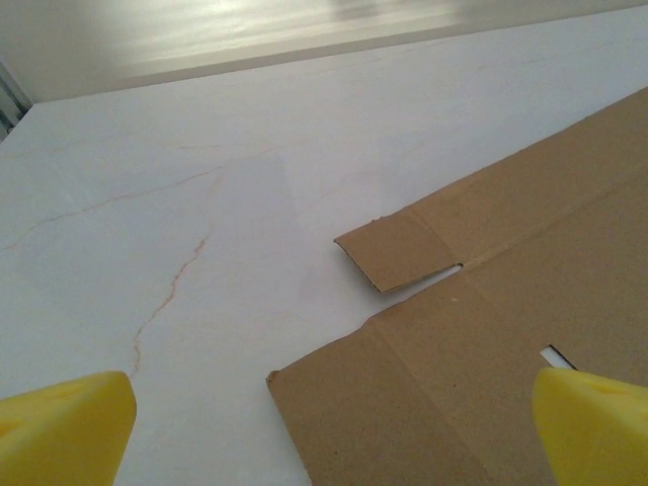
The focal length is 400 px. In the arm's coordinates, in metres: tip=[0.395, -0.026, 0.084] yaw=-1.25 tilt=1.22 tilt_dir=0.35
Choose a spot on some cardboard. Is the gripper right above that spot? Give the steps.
Cardboard: pixel (417, 399)
Where the gripper would land: (352, 472)
Gap right in the picture ≈ 0.027 m
Gap up in the picture ≈ 0.025 m
Picture right, in the arm's axes = (cos(yaw), sin(yaw)) = (cos(-1.25), sin(-1.25)) = (0.315, -0.949)
Picture up, in the arm's axes = (-sin(yaw), cos(yaw)) = (0.949, 0.315)
Move = gap right × picture right + gap up × picture up = 0.027 × (0.315, -0.949) + 0.025 × (0.949, 0.315) = (0.032, -0.018) m
Goal = tip + move = (0.395, -0.026) + (0.032, -0.018) = (0.427, -0.044) m
Length of the move = √(0.032² + (-0.018)²) = 0.037 m
Lined up (within 0.02 m)? 0.037 ≥ 0.02, so no
